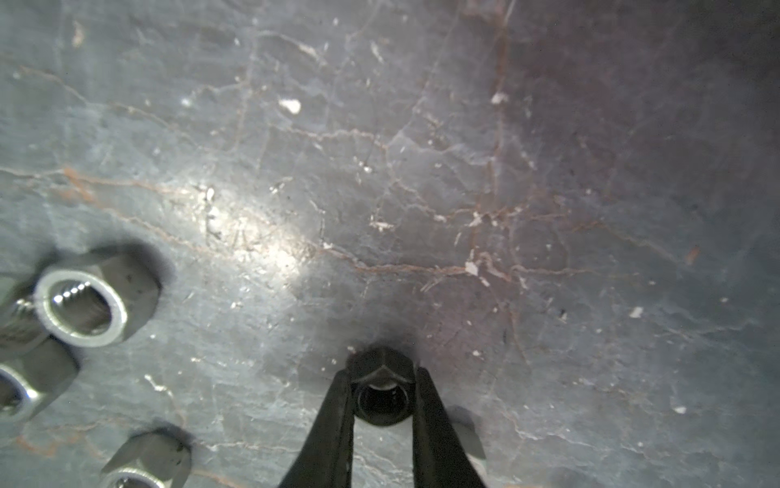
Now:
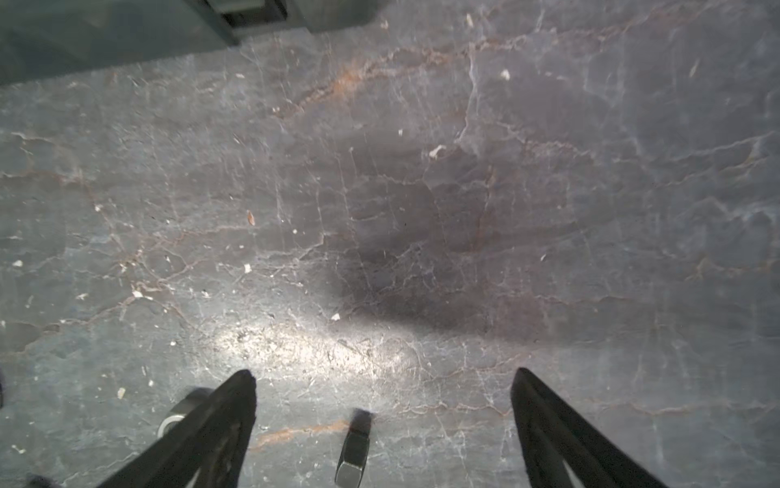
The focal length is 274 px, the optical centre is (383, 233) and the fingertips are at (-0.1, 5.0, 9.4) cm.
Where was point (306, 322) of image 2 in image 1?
[647, 402]
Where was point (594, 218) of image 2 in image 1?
out of view
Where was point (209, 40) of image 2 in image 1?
out of view
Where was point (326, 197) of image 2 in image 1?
out of view
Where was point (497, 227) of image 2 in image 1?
out of view
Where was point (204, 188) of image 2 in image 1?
[674, 175]
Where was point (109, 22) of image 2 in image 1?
out of view
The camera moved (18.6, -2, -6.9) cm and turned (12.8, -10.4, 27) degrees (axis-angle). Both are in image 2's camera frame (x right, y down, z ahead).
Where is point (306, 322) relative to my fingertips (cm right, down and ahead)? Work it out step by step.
Same point in image 1: (647, 402)
Lens distortion: small
Without the rotation = (647, 402) rotated by (-12.8, 10.4, -27) degrees = (915, 335)
Disparity in x = 915 - 306 = 609 px
Pixels from centre = 915 - 383 = 532 px
Depth = (focal length × move right - pixels from centre × move ahead) / disparity = (274 × 18.6 - 532 × (-6.9)) / 609 = (5096.4 - (-3670.8)) / 609 = 8767.2 / 609 = 14.4 cm
Right of the camera ≈ -4.0 cm
Down from the camera ≈ 4.4 cm
Offset = (right, down, depth) - fingertips = (-4.0, 4.4, 14.4) - (-0.1, 5.0, 9.4) = (-3.9, -0.6, 5.0) cm
Between the fingers? no
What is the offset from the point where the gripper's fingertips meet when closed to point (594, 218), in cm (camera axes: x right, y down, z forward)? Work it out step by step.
Same point in image 1: out of view, so can't triangulate
Estimated depth ≈ 13.4 cm
Right of the camera = (x - centre x) × depth / focal length = (594 - 383) × 13.4 / 274 = 10.3 cm
Down from the camera = (y - centre y) × depth / focal length = (218 - 233) × 13.4 / 274 = -0.7 cm
Offset = (right, down, depth) - fingertips = (10.3, -0.7, 13.4) - (-0.1, 5.0, 9.4) = (10.4, -5.7, 4.0) cm
Between the fingers? no
